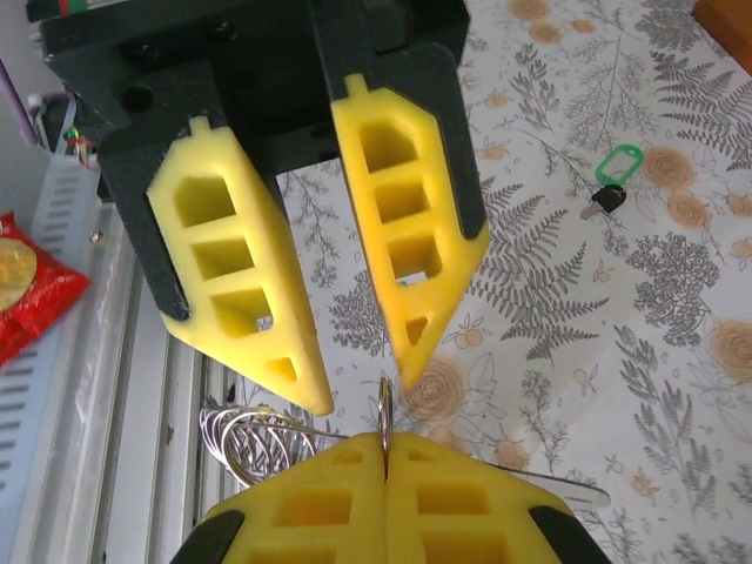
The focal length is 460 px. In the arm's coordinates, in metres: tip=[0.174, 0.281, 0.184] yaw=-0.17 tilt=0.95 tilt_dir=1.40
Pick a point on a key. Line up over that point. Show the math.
Key: at (612, 194)
Where the gripper would land: (382, 505)
Offset right in the image ≈ 0.171 m
Offset up in the image ≈ 0.199 m
Image right, in the arm's axes = (cos(yaw), sin(yaw)) = (cos(-0.17), sin(-0.17)) = (0.986, -0.169)
Image up, in the arm's axes = (-sin(yaw), cos(yaw)) = (0.169, 0.986)
Move = offset right * image right + offset up * image up = 0.171 * (0.986, -0.169) + 0.199 * (0.169, 0.986) = (0.202, 0.167) m
Goal = tip + move = (0.174, 0.281) + (0.202, 0.167) = (0.376, 0.448) m
Distance to move = sqrt(0.202^2 + 0.167^2) = 0.262 m
Lined up before the move (within 0.02 m)? 0.262 >= 0.02, so no
